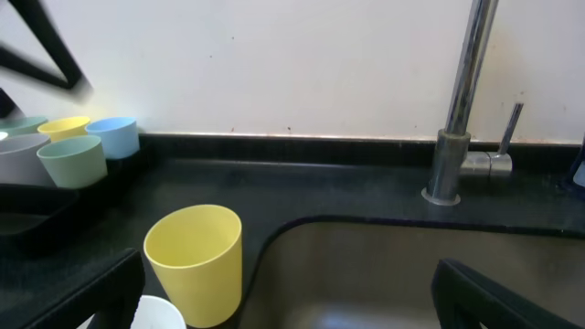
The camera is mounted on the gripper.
**Question:** Which side edge of the image is the yellow cup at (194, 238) not nearer to than the faucet, right or left?
[A] left
[B] right
**Answer:** B

**Question:** In a mirror-image copy of this photo, is the yellow cup to the left or right of the faucet?
[A] left
[B] right
**Answer:** B

**Question:** Ranked by vertical place in the image, with rank 1 nearest the top edge, which of the faucet or the yellow cup has the lower-numbered rank?
[A] the faucet
[B] the yellow cup
**Answer:** A

**Question:** If the photo is trimmed a little at a time from the top, which of the faucet or the yellow cup gets cut off first?
[A] the yellow cup
[B] the faucet
**Answer:** B

